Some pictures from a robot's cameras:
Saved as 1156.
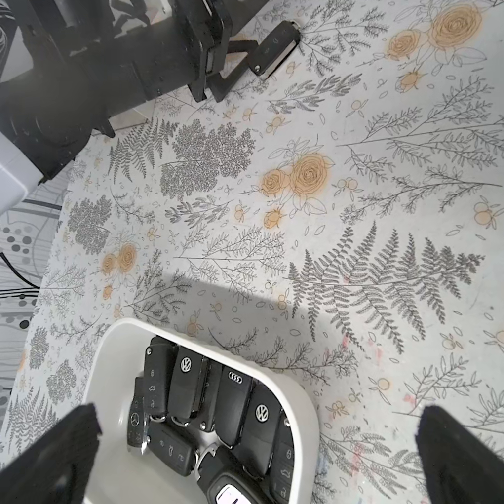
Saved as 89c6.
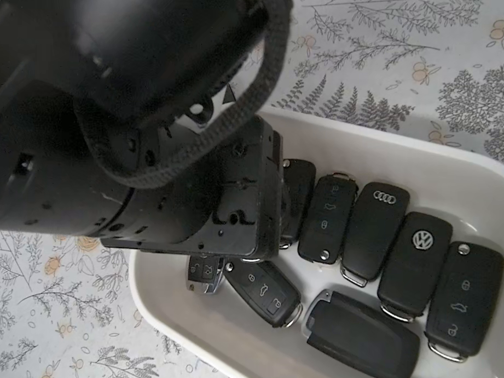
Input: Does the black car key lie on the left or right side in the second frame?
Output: right
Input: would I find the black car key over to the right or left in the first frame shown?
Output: left
